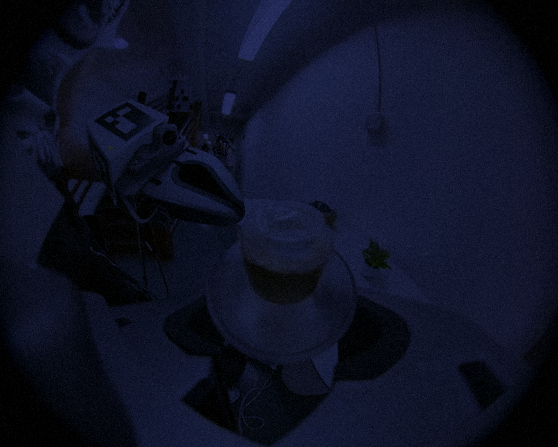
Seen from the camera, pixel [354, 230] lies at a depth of sixty-eight centimetres.
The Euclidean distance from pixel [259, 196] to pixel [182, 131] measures one hundred seventy-one centimetres.
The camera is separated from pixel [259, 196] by two hundred nine centimetres.
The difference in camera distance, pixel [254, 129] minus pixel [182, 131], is eighty-three centimetres.
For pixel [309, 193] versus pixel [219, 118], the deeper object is pixel [219, 118].
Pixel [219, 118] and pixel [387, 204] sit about four hundred sixty-seven centimetres from each other.
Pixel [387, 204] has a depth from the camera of fifty-one centimetres.
